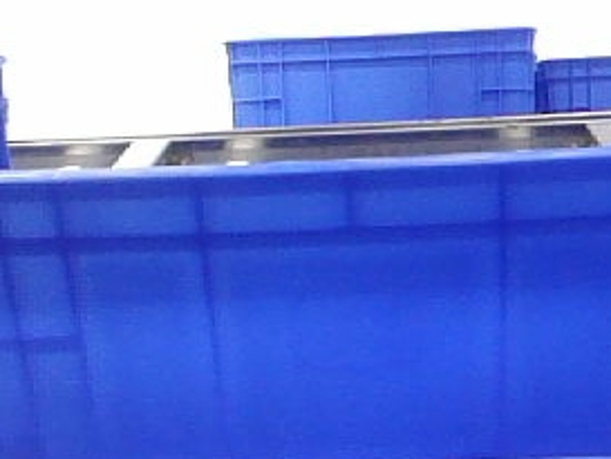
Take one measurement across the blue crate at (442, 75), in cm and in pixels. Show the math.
Physical size ≈ 42.4 cm
Opposite edges: (232, 85), (534, 70)
Apparent size = sqrt((534 - 232)^2 + (85 - 70)^2) = 302 px
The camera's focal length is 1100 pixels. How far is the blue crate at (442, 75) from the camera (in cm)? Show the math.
Depth = focal length * physical size / apparent size = 1100 * 42.4 / 302 = 154.4 cm
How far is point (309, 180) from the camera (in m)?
0.500
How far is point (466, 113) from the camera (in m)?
1.558
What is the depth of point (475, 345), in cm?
53.2
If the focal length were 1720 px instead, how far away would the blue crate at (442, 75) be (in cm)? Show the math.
Depth = focal length * physical size / apparent size = 1720 * 42.4 / 302 = 241.5 cm
